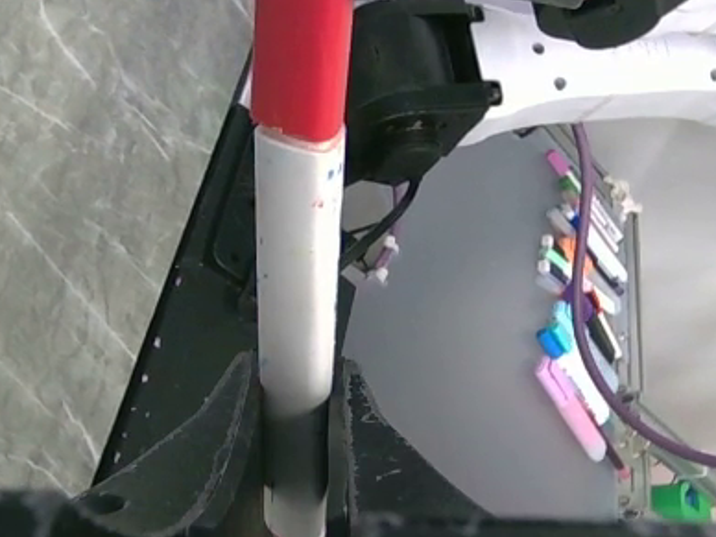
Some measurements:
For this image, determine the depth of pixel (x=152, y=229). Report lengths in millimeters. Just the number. 389
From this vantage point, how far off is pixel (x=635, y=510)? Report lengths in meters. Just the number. 0.700
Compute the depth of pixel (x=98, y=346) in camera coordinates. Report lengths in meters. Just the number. 0.346
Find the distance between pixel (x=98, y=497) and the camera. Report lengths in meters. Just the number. 0.077
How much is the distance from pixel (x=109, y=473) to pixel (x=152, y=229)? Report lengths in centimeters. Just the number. 13.0
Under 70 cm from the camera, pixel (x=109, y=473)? yes
